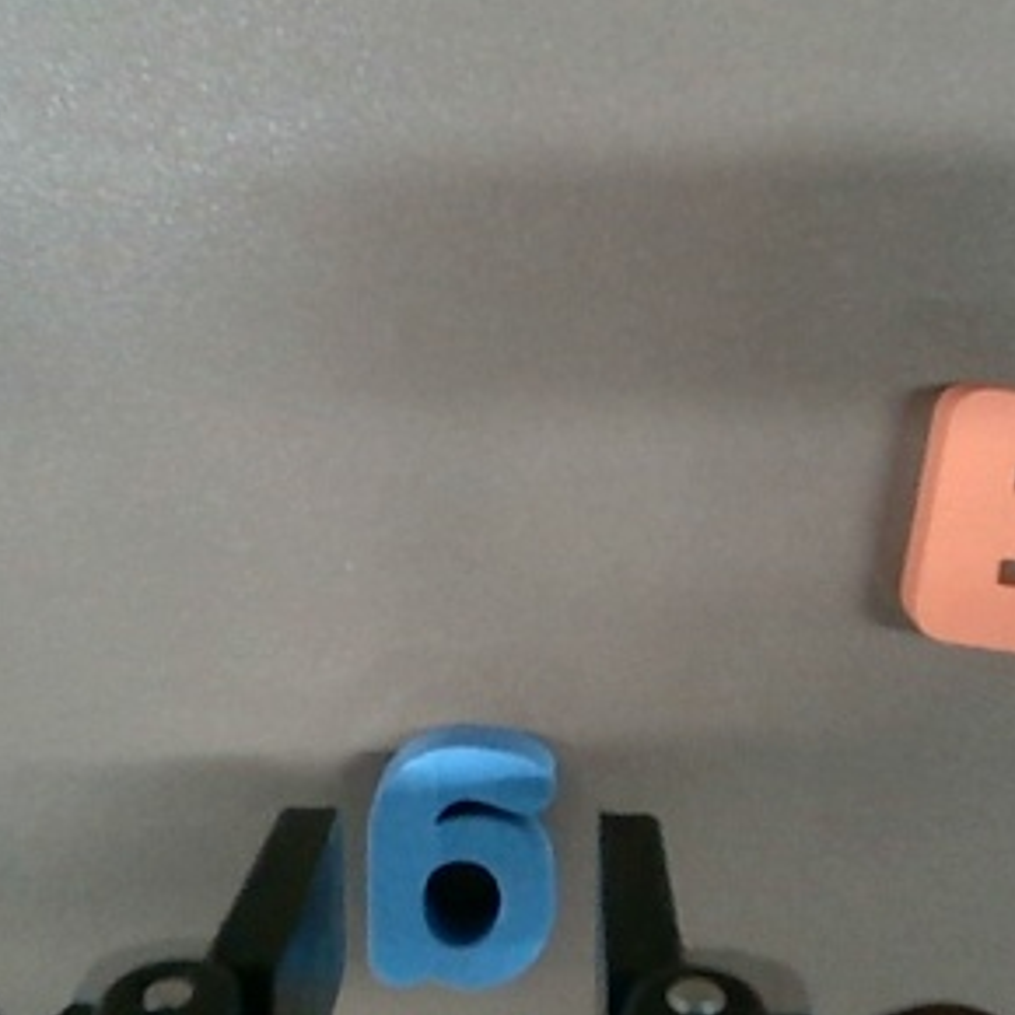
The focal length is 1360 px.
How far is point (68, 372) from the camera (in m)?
0.167
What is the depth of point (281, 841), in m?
0.151
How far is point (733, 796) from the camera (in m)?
0.176
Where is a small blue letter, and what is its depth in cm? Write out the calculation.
Pixel: (456, 838)
Endpoints: (462, 726), (462, 988)
Size in the image = 988 - 726 = 262 px
Physical size ≈ 3.4 cm
Depth = focal length · physical size / size in the image = 1360 · 3.4 / 262 = 17.6 cm
